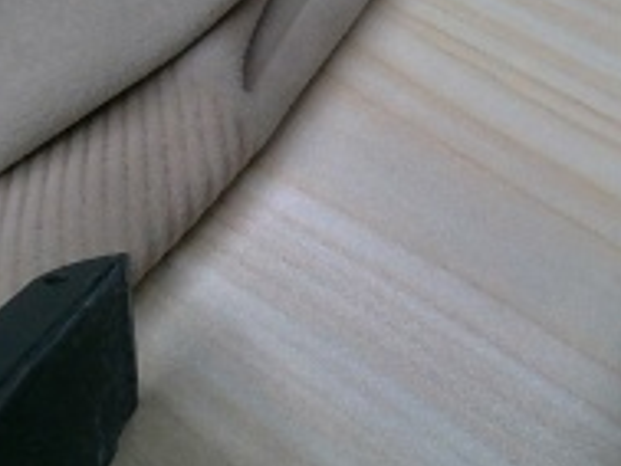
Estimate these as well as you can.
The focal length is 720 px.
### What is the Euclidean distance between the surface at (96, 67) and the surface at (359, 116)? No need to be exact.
46mm

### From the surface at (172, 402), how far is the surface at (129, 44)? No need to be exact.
58mm

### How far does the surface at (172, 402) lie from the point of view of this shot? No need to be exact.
107mm

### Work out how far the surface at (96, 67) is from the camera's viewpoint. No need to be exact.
118mm

